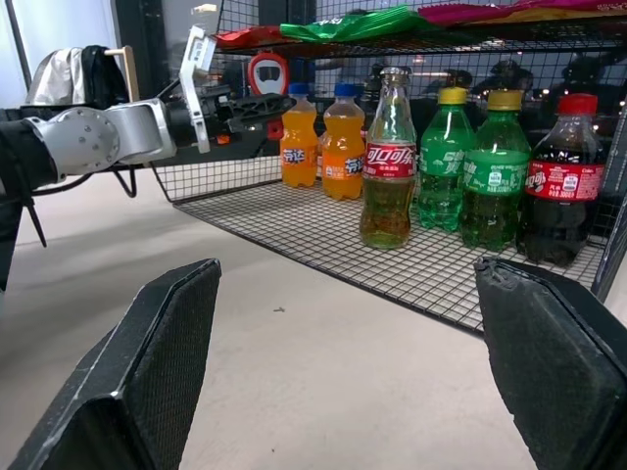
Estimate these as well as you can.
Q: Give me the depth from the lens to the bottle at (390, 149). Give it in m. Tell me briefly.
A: The bottle at (390, 149) sits 0.373 m from the camera.
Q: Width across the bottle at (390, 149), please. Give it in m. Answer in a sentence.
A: A grasp on the bottle at (390, 149) requires a jaw opening of about 0.046 m.
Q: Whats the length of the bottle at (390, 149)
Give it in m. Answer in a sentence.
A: The actual length of the bottle at (390, 149) is close to 0.177 m.
